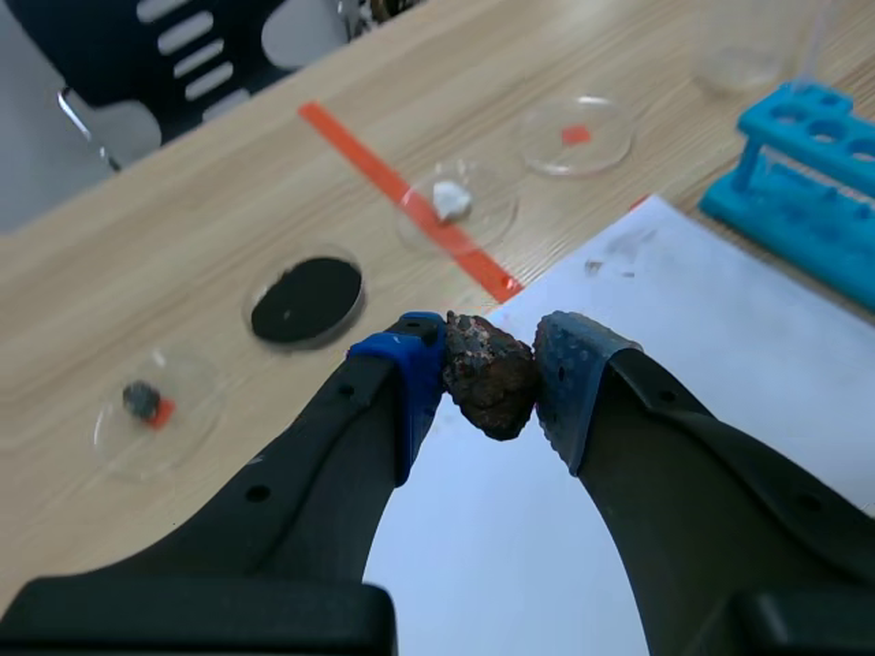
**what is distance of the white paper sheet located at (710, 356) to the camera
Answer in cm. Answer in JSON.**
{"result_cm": 30.3}

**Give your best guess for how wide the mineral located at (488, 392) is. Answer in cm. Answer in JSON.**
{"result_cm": 2.4}

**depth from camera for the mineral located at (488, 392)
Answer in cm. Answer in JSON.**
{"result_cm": 13.4}

